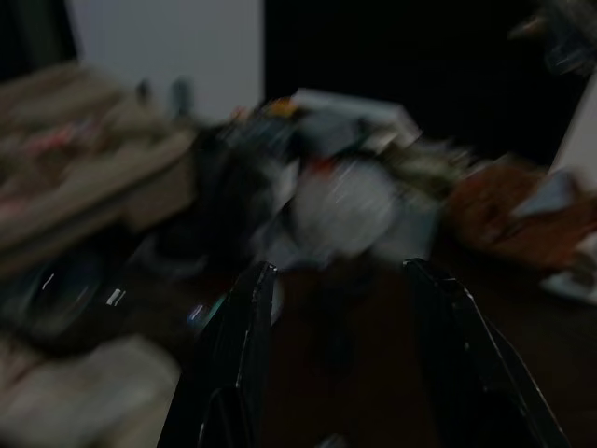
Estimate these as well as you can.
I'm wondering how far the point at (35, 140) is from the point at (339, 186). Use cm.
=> I'd say 24.1 centimetres.
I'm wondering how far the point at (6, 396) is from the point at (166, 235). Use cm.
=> I'd say 14.1 centimetres.
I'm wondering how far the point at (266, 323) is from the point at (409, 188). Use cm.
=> I'd say 37.1 centimetres.
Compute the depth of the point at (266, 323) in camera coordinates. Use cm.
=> 9.1 centimetres or so.
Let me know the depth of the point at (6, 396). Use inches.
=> 7.5 inches, roughly.
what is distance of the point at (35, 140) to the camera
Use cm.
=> Approximately 27.0 centimetres.
